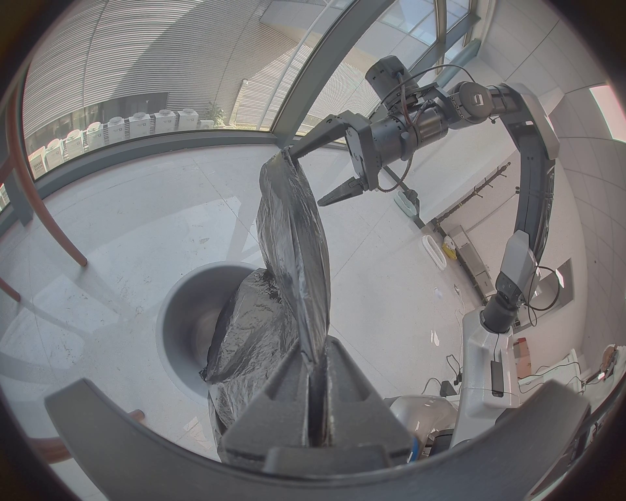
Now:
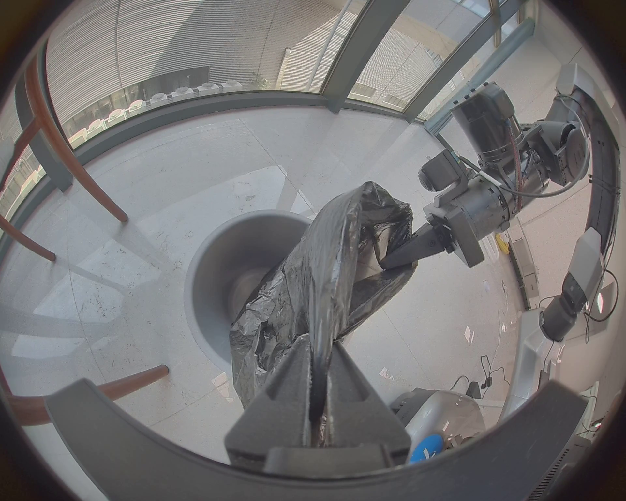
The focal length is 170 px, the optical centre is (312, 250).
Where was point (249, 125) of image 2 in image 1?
[202, 165]
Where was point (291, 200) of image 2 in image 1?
[242, 241]
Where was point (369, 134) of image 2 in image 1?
[315, 169]
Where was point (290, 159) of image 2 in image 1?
[240, 199]
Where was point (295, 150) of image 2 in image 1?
[245, 190]
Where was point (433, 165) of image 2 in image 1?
moved
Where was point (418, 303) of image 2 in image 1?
[372, 321]
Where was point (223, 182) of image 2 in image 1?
[178, 226]
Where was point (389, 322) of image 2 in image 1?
[345, 342]
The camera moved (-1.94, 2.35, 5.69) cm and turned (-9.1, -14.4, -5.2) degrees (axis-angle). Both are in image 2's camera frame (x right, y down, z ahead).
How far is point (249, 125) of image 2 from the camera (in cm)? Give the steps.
In image 1: (202, 165)
Lens distortion: too large to triangulate
Depth by eye ~ 64.9 cm
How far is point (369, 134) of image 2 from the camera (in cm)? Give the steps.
In image 1: (315, 169)
Lens distortion: too large to triangulate
Depth by eye ~ 101.5 cm
